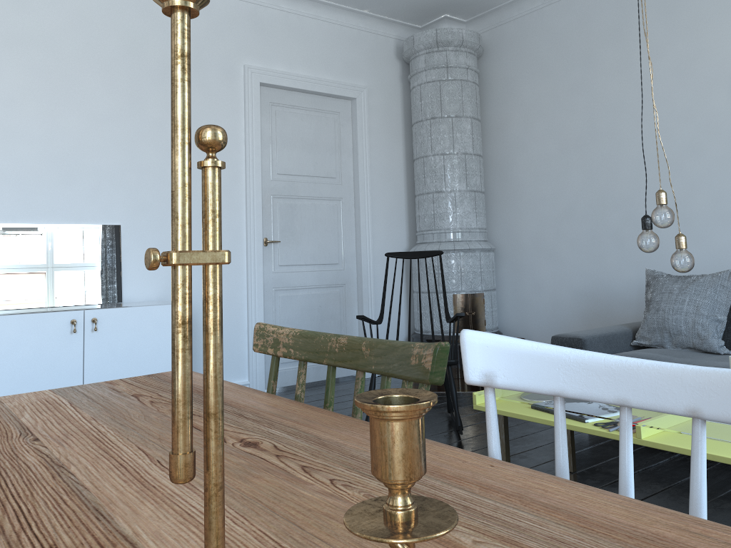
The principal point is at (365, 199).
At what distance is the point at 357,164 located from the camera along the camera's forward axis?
17.6 feet

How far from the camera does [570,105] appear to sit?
4.94m

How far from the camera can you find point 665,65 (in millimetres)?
4340

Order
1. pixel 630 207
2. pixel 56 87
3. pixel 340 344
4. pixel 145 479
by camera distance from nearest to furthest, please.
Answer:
pixel 145 479
pixel 340 344
pixel 56 87
pixel 630 207

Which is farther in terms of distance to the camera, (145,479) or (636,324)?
(636,324)

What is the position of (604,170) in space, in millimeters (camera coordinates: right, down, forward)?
(1780, -210, 4685)

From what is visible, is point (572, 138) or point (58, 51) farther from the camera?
point (572, 138)

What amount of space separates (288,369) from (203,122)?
1971 millimetres

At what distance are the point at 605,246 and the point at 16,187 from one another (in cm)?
400

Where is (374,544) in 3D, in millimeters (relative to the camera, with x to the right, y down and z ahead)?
(7, 258, 471)

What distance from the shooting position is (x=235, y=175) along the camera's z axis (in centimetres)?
466

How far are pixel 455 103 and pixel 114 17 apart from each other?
8.85 feet

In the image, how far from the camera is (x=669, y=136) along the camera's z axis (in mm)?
4302

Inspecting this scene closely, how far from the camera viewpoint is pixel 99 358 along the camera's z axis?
3.44 meters

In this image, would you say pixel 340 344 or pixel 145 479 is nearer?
pixel 145 479

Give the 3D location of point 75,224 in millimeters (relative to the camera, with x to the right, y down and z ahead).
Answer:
(-1827, 159, 3959)

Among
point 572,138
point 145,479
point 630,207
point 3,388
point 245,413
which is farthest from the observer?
point 572,138

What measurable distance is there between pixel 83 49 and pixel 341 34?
214 cm

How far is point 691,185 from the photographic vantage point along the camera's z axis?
164 inches

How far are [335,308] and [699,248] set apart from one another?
8.85 feet

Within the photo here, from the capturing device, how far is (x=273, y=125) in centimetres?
497

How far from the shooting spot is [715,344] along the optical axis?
10.9 feet

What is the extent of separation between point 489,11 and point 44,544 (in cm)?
550
